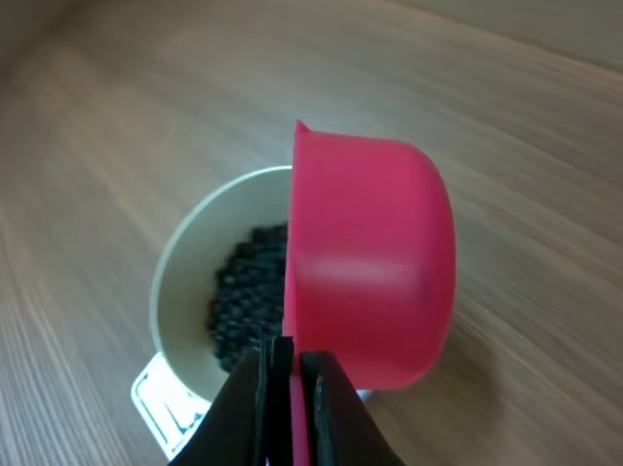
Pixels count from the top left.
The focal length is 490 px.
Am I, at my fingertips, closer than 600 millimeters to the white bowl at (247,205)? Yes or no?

Yes.

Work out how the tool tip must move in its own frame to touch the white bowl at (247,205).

Left: 36 millimeters / down: 92 millimeters / forward: 268 millimeters.

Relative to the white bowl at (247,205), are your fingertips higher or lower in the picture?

Lower.

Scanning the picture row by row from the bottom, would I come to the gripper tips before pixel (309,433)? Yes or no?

No.

